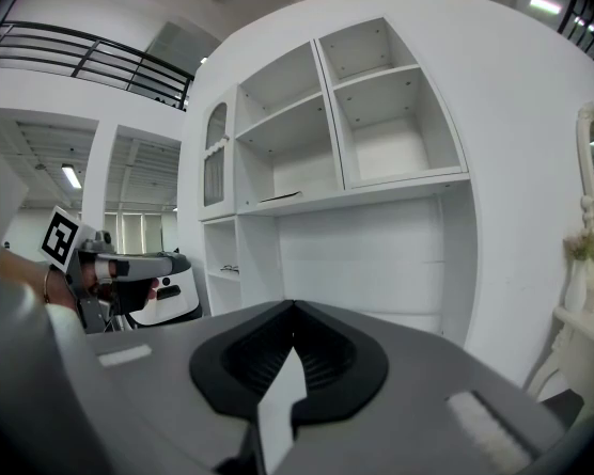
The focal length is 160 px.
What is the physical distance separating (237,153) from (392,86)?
60.0 cm

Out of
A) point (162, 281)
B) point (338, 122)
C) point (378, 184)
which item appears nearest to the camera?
point (378, 184)

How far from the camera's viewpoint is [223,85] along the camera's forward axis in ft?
3.27

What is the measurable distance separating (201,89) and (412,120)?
2218 mm

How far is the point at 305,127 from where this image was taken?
21.33 inches

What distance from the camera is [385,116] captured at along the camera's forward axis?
460 mm

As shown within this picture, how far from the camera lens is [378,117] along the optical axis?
470 mm

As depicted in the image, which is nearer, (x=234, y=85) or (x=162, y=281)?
(x=234, y=85)

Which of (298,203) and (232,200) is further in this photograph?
(232,200)

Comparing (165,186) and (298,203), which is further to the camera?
(165,186)

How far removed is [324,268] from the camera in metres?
0.69

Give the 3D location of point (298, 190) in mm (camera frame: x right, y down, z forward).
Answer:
(8, -214, 710)

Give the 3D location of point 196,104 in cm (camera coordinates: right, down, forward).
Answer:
(-118.1, -152.2, 130.8)

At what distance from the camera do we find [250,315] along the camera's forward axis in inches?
3.31

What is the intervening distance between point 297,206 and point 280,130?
0.33m

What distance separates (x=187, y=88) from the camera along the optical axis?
153.7cm

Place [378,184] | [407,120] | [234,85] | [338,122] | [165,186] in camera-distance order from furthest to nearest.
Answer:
[165,186]
[234,85]
[407,120]
[338,122]
[378,184]

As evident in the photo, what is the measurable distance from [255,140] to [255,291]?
2.110 ft

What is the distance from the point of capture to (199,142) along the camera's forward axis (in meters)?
1.20

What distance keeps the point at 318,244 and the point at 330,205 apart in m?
0.21

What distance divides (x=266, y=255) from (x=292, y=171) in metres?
0.41

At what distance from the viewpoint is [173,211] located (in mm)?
5217

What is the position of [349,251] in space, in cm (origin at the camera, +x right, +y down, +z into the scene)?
(21.0, 5.7, 62.6)
